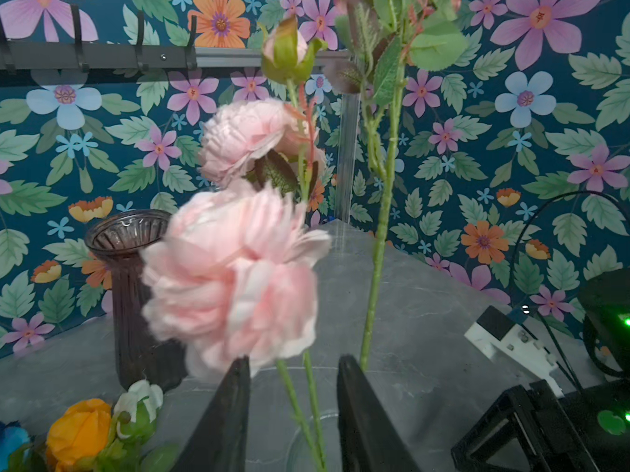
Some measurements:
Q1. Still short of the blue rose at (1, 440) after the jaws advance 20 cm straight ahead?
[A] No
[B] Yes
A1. [A]

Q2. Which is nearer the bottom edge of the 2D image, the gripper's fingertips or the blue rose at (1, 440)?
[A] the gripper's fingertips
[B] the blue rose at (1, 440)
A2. [B]

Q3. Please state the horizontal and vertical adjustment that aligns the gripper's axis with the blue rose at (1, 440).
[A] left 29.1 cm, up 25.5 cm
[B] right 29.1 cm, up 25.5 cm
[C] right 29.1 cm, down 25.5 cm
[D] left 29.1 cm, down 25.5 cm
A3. [D]

